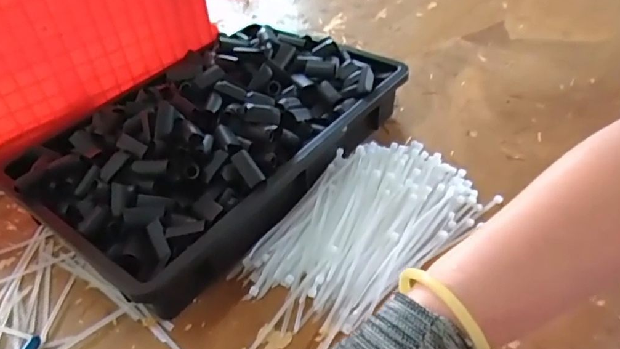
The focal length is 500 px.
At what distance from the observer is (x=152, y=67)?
59.4cm

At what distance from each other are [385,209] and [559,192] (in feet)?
0.57

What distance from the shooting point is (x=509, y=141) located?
0.53 metres

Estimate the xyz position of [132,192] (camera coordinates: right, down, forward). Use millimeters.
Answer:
(-144, 14, 402)

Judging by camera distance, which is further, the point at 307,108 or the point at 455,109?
the point at 455,109

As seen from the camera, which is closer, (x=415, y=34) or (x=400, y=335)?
(x=400, y=335)

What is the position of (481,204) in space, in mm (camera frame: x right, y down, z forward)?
(160, 28, 463)

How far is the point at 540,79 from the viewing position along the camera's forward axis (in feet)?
2.03

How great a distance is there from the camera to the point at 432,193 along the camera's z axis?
0.46m

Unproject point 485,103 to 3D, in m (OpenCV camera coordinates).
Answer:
(0.208, -0.085, 0.587)

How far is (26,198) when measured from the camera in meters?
0.43

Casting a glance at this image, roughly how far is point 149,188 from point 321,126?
6.77 inches

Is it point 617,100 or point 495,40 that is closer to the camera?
point 617,100

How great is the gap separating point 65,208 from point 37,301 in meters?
0.09

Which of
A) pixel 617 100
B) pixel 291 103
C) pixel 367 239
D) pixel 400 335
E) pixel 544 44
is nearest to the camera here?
pixel 400 335

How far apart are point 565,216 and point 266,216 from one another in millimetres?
243

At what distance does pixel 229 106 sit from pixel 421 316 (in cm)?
28.7

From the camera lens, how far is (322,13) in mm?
801

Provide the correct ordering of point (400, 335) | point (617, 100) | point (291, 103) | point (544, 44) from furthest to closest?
point (544, 44) > point (617, 100) > point (291, 103) > point (400, 335)

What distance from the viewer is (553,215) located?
28.1 centimetres

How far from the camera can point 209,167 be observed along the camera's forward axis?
42.7cm

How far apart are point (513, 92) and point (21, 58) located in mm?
545

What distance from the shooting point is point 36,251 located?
0.47 m
